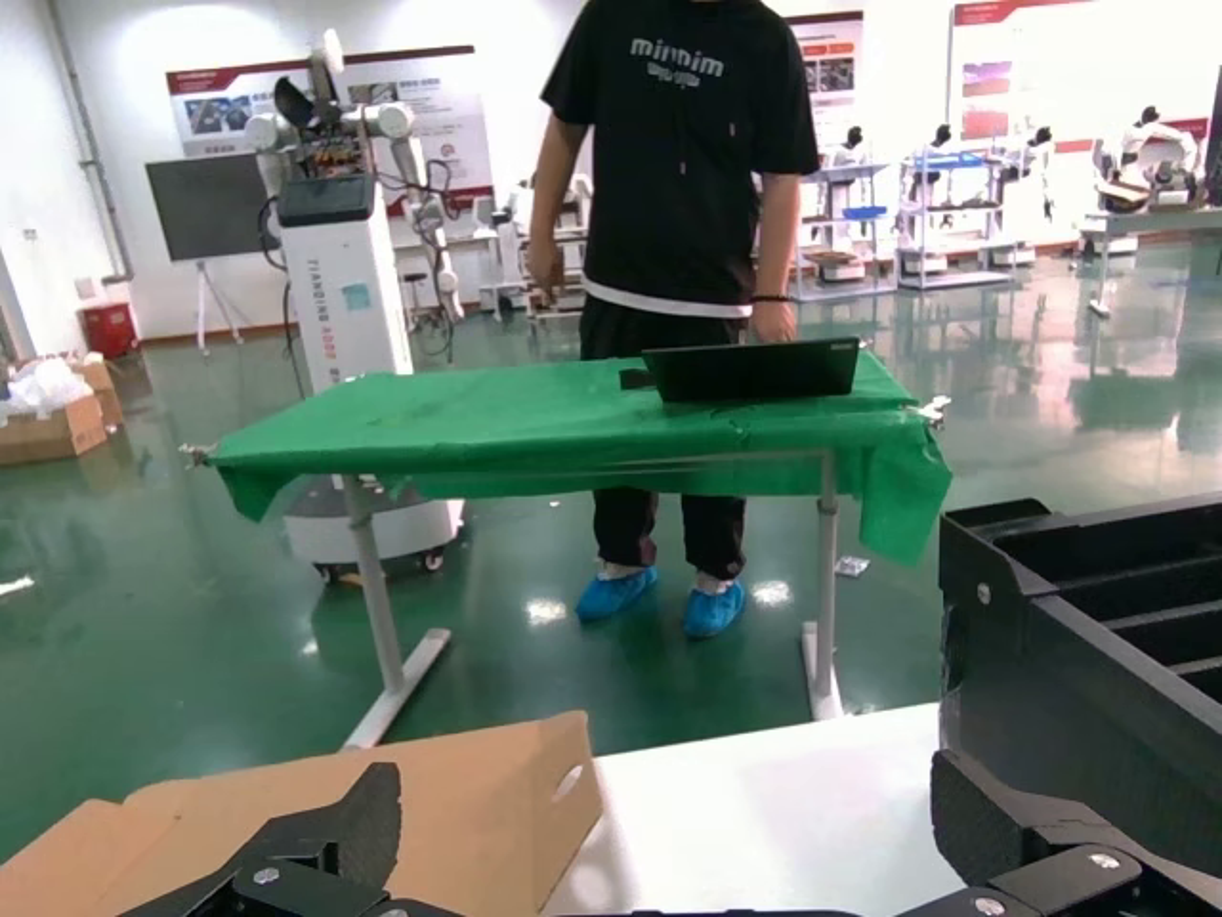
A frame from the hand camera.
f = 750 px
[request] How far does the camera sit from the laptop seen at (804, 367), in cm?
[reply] 116.2 centimeters.
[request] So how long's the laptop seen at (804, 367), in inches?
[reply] 12.7 inches.
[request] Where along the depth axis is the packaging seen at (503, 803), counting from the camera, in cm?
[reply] 43.3 centimeters.
